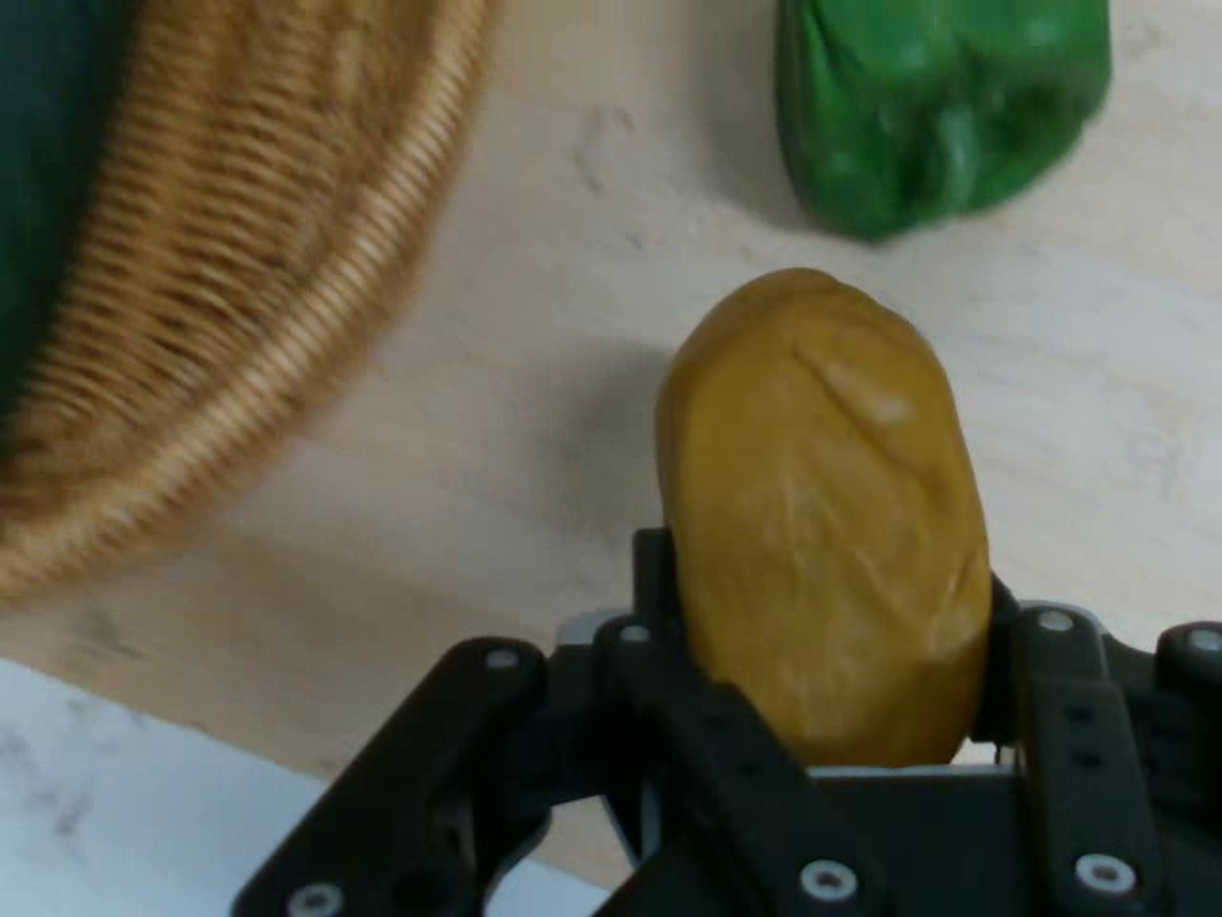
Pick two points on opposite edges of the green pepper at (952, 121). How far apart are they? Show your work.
True size ≈ 6.4 cm
Edge pixels: (778, 121), (1089, 121)
Apparent size = 1089 - 778 = 311 px
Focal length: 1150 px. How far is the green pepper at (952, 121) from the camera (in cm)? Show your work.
Depth = focal length * true size / apparent size = 1150 * 6.4 / 311 = 23.7 cm
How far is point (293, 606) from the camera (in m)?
0.249
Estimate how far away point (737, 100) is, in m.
0.275
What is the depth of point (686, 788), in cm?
10.9
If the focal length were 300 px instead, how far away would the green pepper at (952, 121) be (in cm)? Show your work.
Depth = focal length * true size / apparent size = 300 * 6.4 / 311 = 6.2 cm
